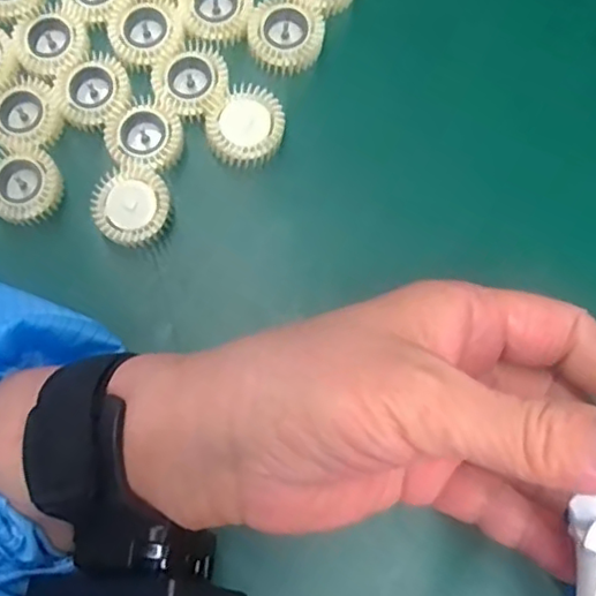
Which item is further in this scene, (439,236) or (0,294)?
(439,236)

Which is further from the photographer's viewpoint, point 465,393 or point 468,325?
point 468,325

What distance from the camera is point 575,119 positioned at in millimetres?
293

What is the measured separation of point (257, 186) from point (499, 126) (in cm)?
10.2

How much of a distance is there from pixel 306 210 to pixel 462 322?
10.0 centimetres

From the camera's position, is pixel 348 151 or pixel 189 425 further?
pixel 348 151

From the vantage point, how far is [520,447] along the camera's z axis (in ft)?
0.567

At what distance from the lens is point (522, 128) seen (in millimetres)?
290

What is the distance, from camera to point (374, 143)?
0.287 meters

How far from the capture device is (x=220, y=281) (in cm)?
28.0

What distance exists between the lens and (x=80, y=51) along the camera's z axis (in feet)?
0.937

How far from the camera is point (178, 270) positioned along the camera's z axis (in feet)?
0.919

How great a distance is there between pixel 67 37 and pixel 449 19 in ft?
0.548

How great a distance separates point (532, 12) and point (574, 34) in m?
0.020

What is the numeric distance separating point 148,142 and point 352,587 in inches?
7.58

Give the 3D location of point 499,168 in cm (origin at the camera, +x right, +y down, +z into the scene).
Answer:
(7.9, -5.2, 28.6)

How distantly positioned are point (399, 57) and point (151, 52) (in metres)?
0.106

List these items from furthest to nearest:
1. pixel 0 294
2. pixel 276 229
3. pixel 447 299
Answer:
pixel 276 229, pixel 0 294, pixel 447 299

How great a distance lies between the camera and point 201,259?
28.0cm

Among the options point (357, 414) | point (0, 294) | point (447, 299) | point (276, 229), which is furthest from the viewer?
point (276, 229)

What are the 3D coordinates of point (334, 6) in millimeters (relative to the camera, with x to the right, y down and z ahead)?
(15, -126, 296)

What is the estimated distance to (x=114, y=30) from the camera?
0.287m

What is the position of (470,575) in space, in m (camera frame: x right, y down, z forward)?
(0.061, 0.101, 0.258)
